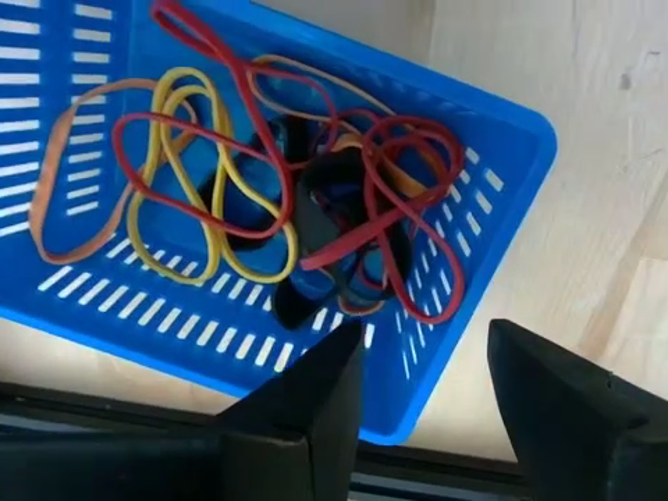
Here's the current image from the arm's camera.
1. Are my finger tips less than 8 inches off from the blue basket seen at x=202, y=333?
yes
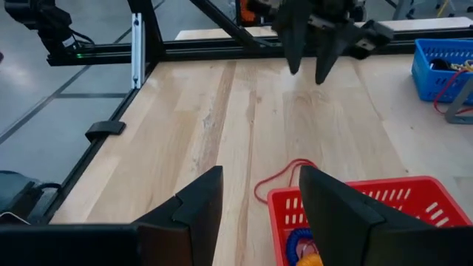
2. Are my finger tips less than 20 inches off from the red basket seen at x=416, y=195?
yes
